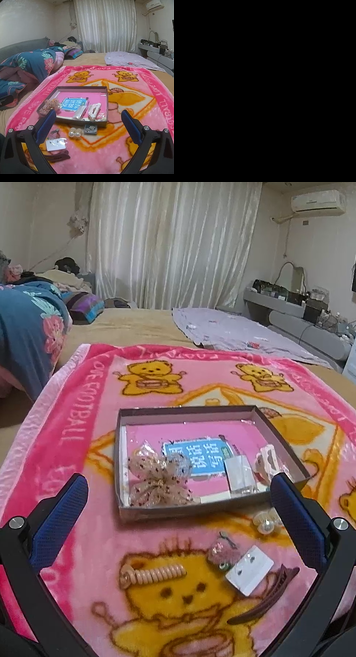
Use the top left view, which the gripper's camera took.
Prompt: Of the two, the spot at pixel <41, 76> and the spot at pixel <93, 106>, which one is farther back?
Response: spot at pixel <41, 76>

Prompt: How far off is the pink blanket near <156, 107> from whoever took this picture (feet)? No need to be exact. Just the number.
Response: 1

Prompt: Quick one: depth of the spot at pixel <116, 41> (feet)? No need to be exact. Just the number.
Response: 8

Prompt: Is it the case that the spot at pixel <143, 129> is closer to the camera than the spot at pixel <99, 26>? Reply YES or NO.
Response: YES

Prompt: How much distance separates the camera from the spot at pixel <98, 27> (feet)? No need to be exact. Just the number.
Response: 7

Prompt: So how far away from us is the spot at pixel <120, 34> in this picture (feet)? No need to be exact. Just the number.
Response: 7

